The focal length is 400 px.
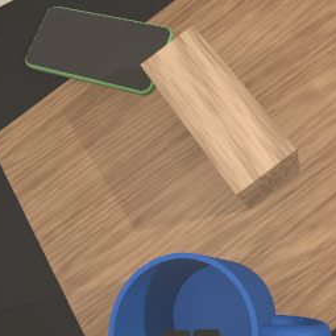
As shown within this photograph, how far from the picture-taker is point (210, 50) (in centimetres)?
29.3

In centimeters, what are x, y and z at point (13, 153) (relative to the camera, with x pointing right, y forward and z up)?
(-14.1, 40.6, 1.4)

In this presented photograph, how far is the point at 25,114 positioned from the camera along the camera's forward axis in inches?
16.29

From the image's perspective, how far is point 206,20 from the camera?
14.71 inches

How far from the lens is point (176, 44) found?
0.305 meters

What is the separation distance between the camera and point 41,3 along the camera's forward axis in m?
0.447

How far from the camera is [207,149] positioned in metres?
0.274

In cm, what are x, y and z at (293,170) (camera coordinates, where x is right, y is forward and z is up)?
(9.5, 29.2, -0.2)

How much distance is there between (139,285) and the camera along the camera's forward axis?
0.236 m

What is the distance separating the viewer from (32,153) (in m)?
0.399

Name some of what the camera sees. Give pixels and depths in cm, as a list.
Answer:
- mug (201,307): 30.5 cm
- block (223,117): 27.6 cm
- phone (98,49): 39.5 cm
